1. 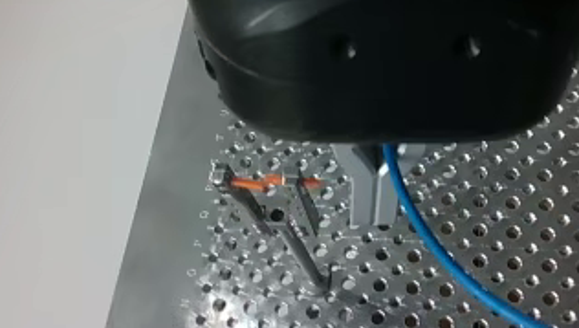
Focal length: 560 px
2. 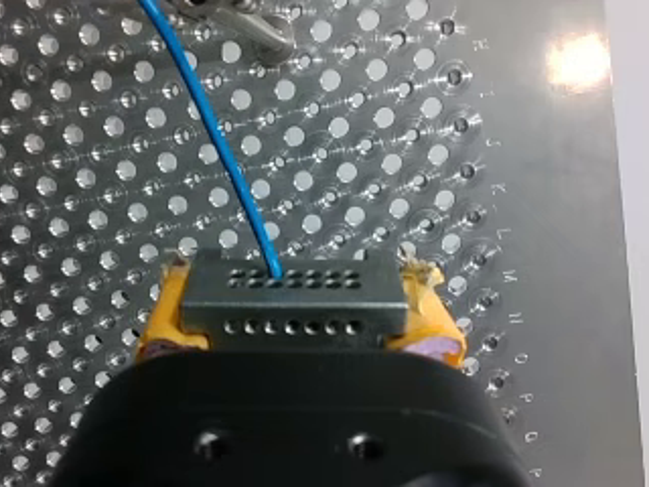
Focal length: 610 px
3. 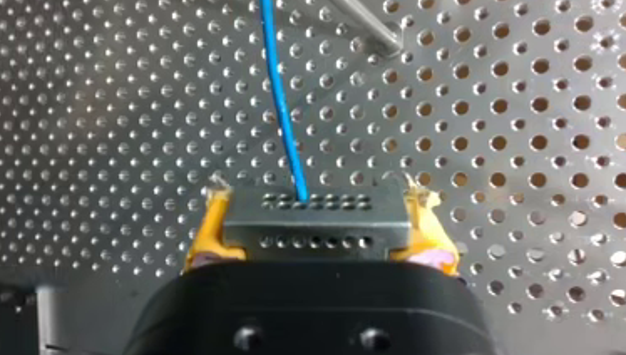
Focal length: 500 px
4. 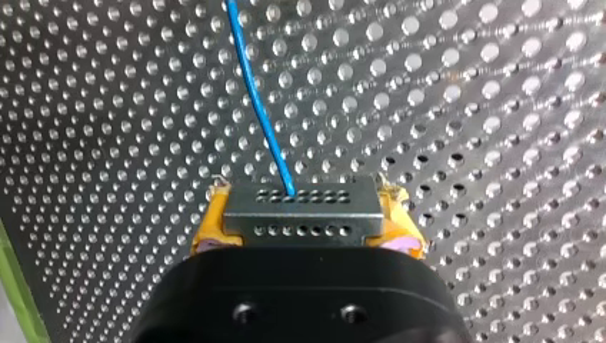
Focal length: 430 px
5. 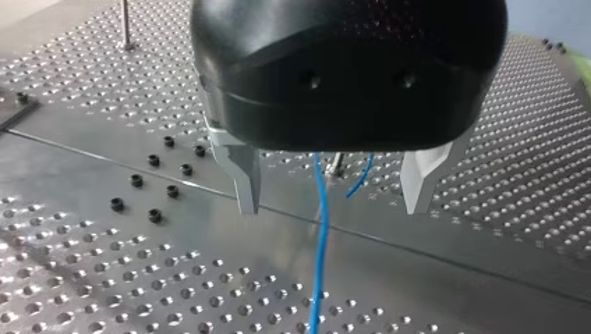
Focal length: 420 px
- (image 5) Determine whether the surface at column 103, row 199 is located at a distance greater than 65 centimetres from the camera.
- No
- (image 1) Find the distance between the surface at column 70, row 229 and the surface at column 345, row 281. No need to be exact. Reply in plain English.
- About 20 centimetres, straight-line.
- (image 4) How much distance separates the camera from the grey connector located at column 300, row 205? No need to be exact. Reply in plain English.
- Depth: 12 centimetres.
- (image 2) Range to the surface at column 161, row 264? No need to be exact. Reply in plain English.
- Around 29 centimetres.
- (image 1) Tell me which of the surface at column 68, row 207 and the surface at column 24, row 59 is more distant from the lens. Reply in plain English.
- The more distant is the surface at column 24, row 59.
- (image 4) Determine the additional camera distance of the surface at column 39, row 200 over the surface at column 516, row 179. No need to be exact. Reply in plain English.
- 16 centimetres farther.
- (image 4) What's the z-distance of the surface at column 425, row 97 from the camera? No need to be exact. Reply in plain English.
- The surface at column 425, row 97 sits about 25 centimetres away.
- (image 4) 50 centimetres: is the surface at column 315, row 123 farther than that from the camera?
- No
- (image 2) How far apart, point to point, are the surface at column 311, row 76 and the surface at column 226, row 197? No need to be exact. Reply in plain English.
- approx 7 centimetres
